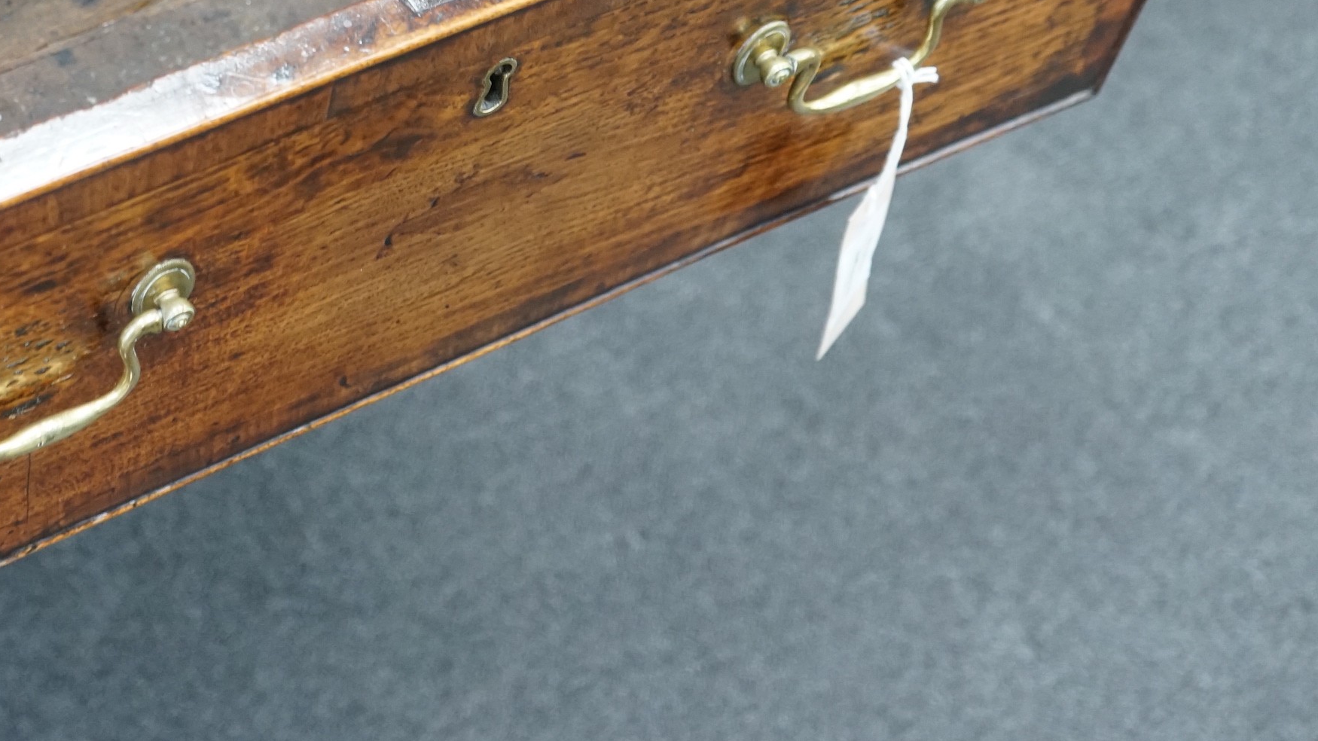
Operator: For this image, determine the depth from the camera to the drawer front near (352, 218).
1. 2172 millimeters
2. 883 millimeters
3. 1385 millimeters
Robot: 2
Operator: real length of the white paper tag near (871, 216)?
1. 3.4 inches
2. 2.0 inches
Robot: 1
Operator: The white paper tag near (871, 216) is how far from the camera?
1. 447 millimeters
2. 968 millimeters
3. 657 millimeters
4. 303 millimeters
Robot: 2
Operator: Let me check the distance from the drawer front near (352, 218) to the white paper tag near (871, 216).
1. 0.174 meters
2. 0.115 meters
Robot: 1
